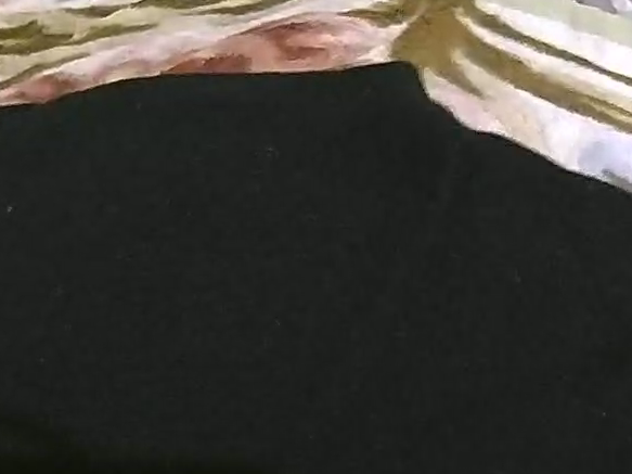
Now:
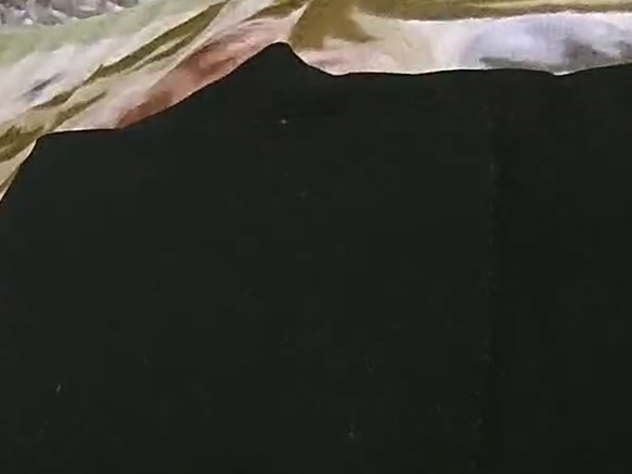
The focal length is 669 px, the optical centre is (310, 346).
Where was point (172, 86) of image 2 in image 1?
[250, 52]
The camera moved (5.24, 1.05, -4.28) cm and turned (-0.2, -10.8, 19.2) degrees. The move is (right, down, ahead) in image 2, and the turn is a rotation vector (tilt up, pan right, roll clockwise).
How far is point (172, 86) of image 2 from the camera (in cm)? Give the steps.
Match in image 1: (250, 52)
Lens distortion: too large to triangulate
Depth ≈ 30.9 cm
